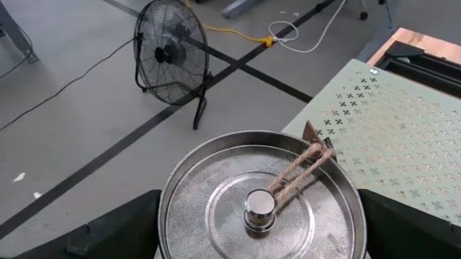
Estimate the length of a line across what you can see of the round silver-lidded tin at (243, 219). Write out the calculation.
True span ~ 7.2 cm
Endpoints: (159, 219), (364, 219)
Span in the image = 364 - 159 = 205 px
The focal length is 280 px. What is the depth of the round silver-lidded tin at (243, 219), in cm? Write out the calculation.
Depth = focal length * true span / span in the image = 280 * 7.2 / 205 = 9.8 cm
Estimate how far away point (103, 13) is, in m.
2.378
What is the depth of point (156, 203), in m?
0.099
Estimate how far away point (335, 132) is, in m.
0.247
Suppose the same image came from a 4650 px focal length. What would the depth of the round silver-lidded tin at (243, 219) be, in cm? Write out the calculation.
Depth = focal length * true span / span in the image = 4650 * 7.2 / 205 = 163.3 cm
